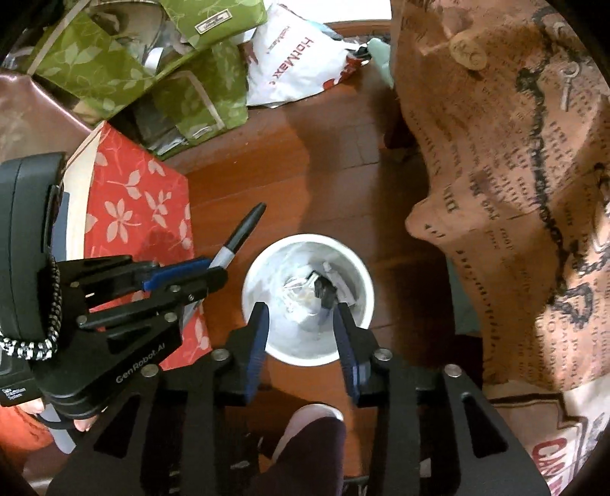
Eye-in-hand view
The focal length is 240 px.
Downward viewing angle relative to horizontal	76°
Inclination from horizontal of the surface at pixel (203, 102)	85°
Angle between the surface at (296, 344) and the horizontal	88°
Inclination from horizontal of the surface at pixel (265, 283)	88°
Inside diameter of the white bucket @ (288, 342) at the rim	17.0 centimetres
